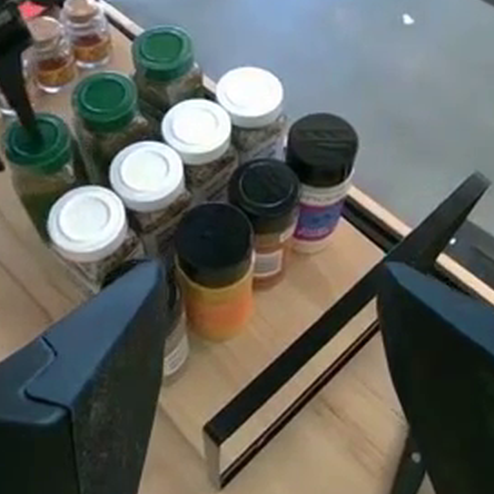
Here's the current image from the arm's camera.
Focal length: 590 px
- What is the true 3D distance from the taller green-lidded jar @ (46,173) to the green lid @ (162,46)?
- 4.8in
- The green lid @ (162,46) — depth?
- 16.5in
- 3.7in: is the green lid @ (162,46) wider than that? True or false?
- false
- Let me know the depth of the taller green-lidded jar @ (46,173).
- 14.7in
